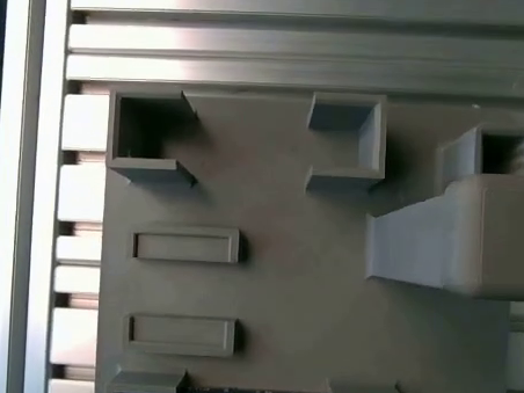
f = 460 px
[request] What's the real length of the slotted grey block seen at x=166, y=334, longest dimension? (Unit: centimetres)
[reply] about 5.5 centimeters
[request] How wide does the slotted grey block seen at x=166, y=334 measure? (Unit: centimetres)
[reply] about 1.9 centimeters
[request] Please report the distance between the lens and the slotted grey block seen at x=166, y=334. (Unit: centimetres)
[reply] about 23.4 centimeters
